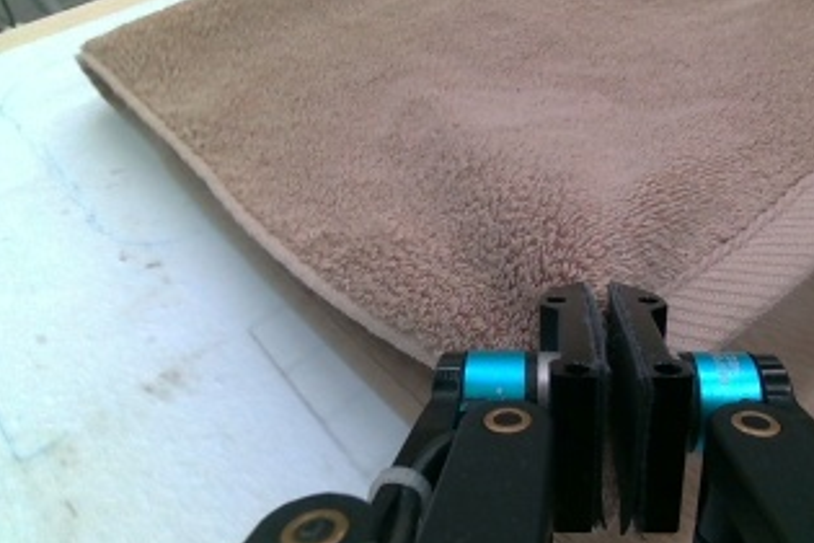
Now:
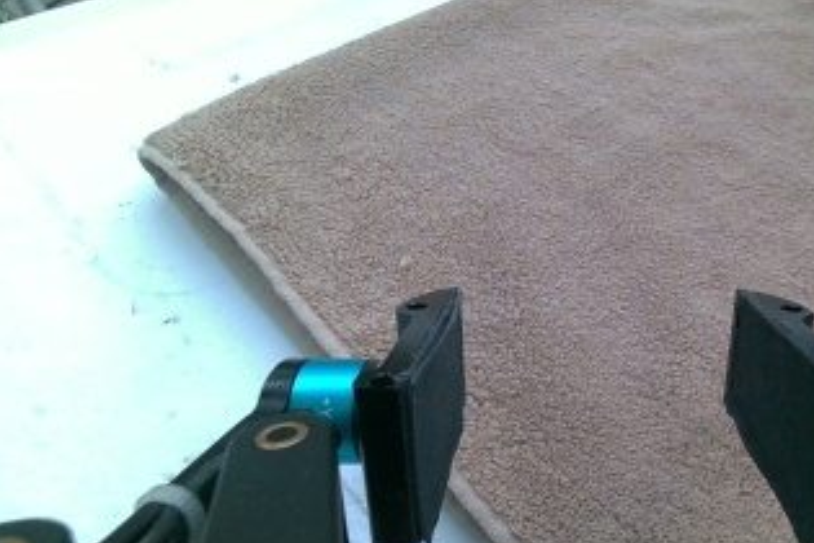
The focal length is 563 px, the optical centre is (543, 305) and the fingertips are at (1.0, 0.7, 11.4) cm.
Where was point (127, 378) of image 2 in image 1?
[116, 312]
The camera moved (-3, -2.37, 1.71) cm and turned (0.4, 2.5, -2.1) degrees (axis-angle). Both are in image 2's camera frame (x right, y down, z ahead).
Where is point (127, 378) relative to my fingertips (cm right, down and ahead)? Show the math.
Match in image 1: (116, 312)
Lens distortion: small
Corrected for the turn = (116, 312) rotated by (-0.4, -2.5, 2.1) degrees = (76, 300)
Parallax in y = 300 - 378 = -78 px
Pixels from centre = 300 - 305 = -5 px
Depth = (focal length * move down - pixels from centre * move ahead) / parallax = (563 * (-2.37) - (-5) * 1.71) / (-78) = (-1334.31 - (-8.55)) / (-78) = -1325.76 / (-78) = 17.0 cm
Right of the camera = (x - centre x) * depth / focal length = (127 - 543) * 17.0 / 563 = -12.6 cm
Down from the camera = (y - centre y) * depth / focal length = (378 - 305) * 17.0 / 563 = 2.2 cm
From the fingertips = (right, down, depth) - fingertips = (-12.6, 2.2, 17.0) - (1.0, 0.7, 11.4) = (-13.6, 1.5, 5.6) cm
Between the fingers? no
